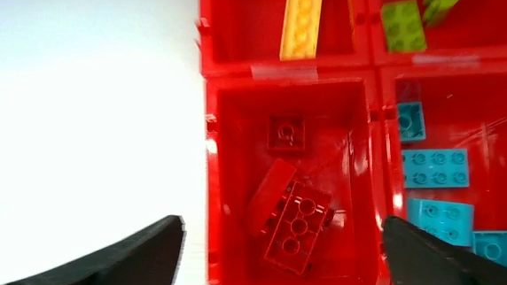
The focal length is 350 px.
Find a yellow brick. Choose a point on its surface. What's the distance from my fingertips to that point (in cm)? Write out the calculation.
Where the fingertips would meet: at (280, 223), depth: about 14.9 cm
Yellow brick: at (300, 34), depth: about 31.1 cm
Forward = object depth - fingertip depth = 31.1 - 14.9 = 16.2 cm
Right of the fingertips: about 1.7 cm
Down from the fingertips: about -14.7 cm
Straight-line distance = sqrt(forward^2 + right^2 + down^2) = sqrt(16.2^2 + 1.7^2 + (-14.7)^2) = 21.9 cm
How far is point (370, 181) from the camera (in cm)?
23.3
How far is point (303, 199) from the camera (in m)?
0.270
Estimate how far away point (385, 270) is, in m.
0.224
